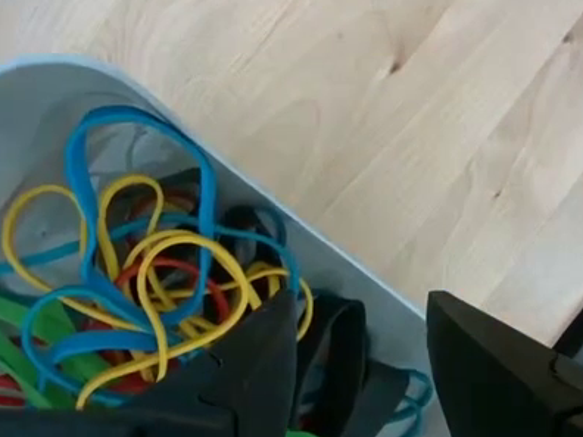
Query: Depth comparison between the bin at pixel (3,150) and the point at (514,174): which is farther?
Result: The point at (514,174)
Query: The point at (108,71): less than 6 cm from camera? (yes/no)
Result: No
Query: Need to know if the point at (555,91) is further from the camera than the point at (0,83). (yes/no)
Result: Yes
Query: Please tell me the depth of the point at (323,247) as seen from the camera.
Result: 18.7 cm
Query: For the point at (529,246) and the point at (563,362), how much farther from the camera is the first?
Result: 14.0 cm
